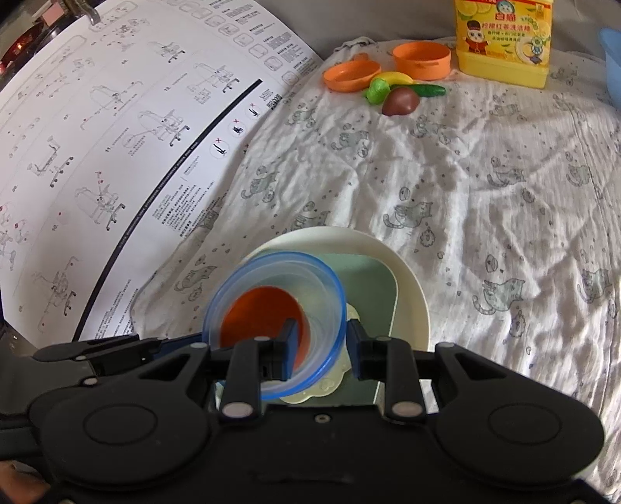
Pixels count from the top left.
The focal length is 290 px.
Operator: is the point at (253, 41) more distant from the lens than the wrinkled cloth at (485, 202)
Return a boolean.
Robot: True
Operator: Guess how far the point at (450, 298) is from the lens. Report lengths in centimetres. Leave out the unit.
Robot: 20.2
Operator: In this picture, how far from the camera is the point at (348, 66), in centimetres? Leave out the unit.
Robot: 41.1
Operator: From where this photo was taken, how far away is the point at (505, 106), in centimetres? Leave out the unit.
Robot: 28.4
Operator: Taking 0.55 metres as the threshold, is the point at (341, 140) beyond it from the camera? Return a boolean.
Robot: False
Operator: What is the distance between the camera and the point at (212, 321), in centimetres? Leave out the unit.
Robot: 17.3
